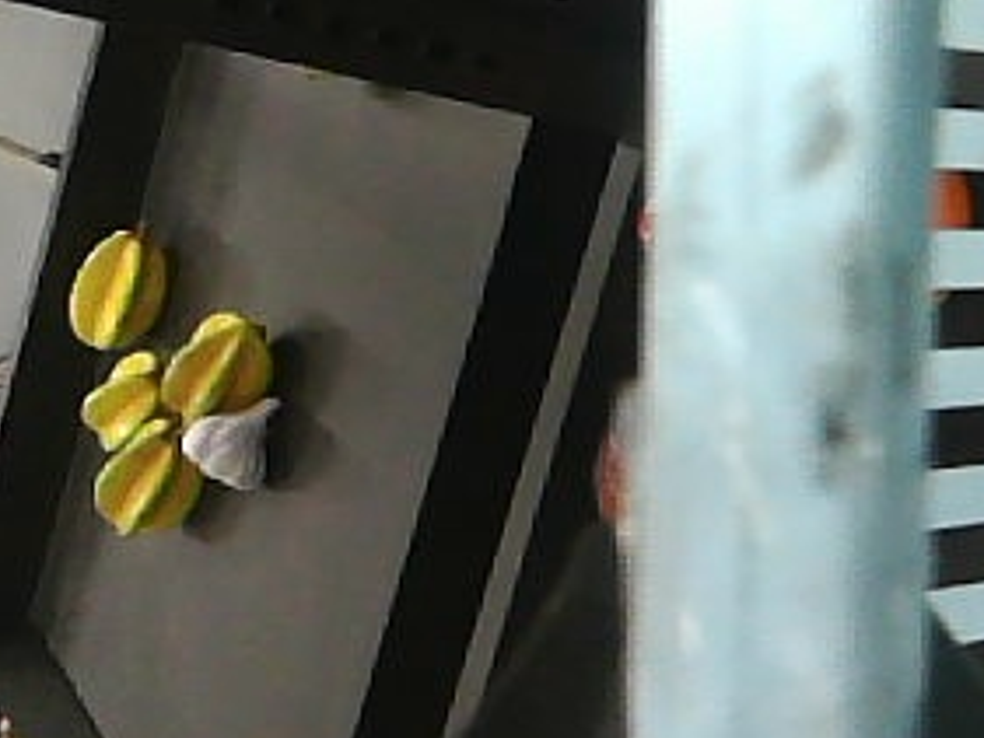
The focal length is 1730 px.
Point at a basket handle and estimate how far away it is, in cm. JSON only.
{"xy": [779, 138], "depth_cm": 7.5}
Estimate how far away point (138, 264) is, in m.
1.392
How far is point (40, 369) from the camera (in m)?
1.472
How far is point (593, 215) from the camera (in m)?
0.927
